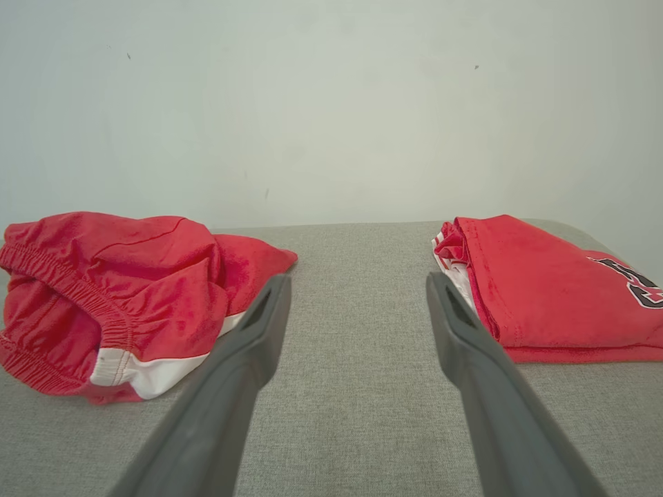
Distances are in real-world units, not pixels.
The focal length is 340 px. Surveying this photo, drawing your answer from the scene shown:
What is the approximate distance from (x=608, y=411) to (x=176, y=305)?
0.32 meters

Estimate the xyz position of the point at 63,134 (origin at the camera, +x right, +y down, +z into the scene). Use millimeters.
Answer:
(-480, -205, 660)

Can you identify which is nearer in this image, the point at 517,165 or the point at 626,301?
the point at 626,301

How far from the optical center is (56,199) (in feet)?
2.36

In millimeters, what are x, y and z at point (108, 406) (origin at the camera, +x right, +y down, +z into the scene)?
(-153, 109, 237)

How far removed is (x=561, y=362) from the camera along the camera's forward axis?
22.6 centimetres

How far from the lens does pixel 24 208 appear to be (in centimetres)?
73.3

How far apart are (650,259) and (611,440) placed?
71.4 centimetres

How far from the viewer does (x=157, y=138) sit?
25.49 inches

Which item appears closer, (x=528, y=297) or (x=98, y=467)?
(x=98, y=467)

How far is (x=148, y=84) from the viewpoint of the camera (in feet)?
2.01

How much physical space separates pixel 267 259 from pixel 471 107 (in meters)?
0.46

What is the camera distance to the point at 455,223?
345 millimetres

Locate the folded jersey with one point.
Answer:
[563, 293]

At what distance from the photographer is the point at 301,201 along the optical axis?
2.210 ft

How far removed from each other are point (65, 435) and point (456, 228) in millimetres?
355

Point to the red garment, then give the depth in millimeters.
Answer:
[115, 297], 275 millimeters

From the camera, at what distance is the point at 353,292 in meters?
0.32

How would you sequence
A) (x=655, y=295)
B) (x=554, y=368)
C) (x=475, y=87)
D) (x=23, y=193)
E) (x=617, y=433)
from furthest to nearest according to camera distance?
(x=23, y=193) > (x=475, y=87) > (x=655, y=295) > (x=554, y=368) > (x=617, y=433)
